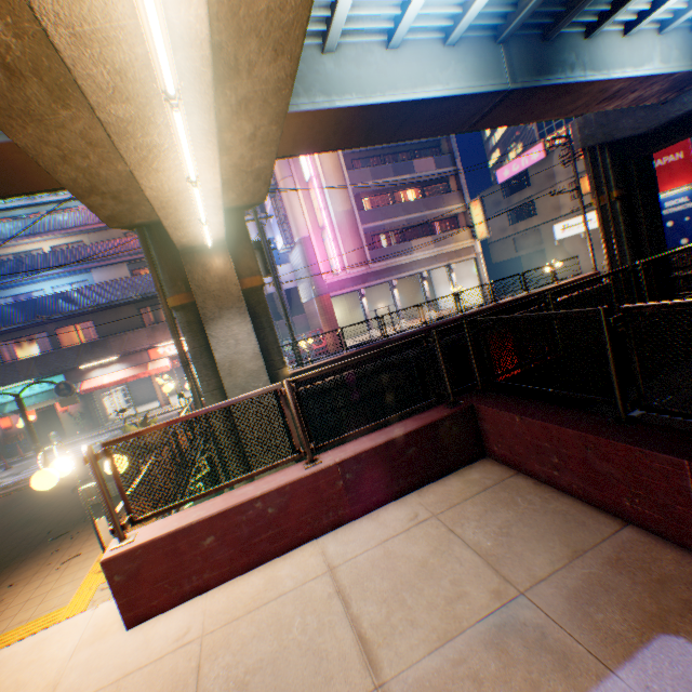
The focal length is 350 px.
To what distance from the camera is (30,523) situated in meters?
8.54

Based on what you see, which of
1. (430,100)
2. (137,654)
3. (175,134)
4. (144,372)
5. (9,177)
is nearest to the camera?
(137,654)

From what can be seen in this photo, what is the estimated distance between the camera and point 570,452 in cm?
408

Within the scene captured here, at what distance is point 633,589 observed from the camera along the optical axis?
9.71 feet

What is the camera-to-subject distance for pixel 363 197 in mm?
28719

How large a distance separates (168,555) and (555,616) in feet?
13.8

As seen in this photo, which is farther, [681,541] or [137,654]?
[137,654]

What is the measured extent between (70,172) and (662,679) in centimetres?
1005

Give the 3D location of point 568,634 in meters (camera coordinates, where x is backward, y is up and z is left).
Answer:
(-2.76, -2.30, -1.77)

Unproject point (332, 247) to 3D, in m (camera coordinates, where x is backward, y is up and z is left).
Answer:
(-25.03, 7.16, 0.98)

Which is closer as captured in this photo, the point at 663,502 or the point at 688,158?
the point at 663,502

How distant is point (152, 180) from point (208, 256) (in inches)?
211

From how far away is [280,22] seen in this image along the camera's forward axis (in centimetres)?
457

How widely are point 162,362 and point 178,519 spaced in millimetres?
21269

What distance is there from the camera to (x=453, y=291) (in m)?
30.5

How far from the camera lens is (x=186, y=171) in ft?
20.8

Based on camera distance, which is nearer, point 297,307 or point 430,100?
point 430,100

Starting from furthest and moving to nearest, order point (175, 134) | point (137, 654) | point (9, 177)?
point (9, 177) > point (175, 134) > point (137, 654)

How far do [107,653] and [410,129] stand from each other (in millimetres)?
13012

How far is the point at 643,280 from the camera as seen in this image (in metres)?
7.09

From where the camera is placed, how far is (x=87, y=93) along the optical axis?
4039 millimetres

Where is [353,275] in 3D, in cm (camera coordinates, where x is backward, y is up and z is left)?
(-2722, 557, -55)

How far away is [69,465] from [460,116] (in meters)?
12.9
